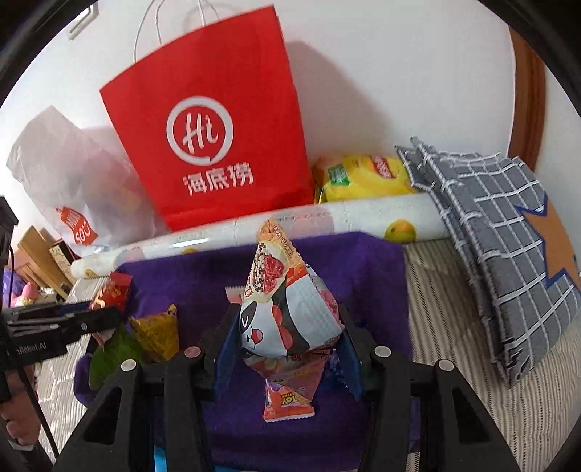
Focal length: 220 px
Query: Camera-to-yellow chip bag at [363, 178] range? (Unit: centimetres) Just the number.
Result: 27.6
Query: Identify whichever of the panda-print snack bag at [283, 309] and the red packet at [113, 291] lies farther from the camera.
Result: red packet
Query: Would you say the purple cloth at [363, 276] lies more than 10 cm from where the camera is? Return a boolean.
Result: true
Query: Estimate depth: the orange-pink packet at [289, 403]. (Unit: centimetres) Just the number.
Result: 14.0
Query: Find the distance between the orange-pink packet at [289, 403] and the panda-print snack bag at [283, 309]. (Unit: centimetres) Just the number.
Result: 10.4
Query: Depth reading at the point at [176, 365]? (Unit: centimetres) Just the number.
Result: 6.6
Query: Let me check the distance from the red packet at [113, 291] to the purple cloth at [363, 276]. (Unit: centimetres) Just the number.
Result: 22.7
